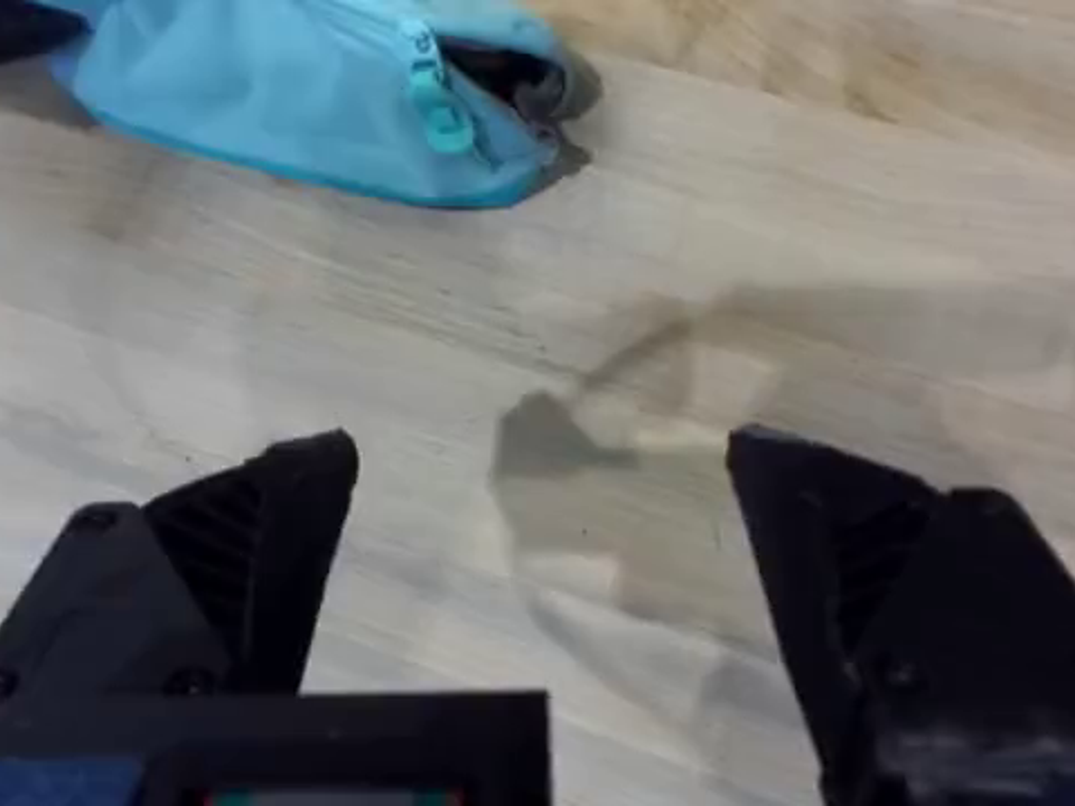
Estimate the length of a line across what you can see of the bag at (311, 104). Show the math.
Real size ≈ 20.8 cm
Endpoints: (83, 104), (578, 104)
Size in the image = 578 − 83 = 495 px
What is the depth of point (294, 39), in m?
0.291
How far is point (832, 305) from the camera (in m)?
0.332
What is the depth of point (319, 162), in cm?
32.7
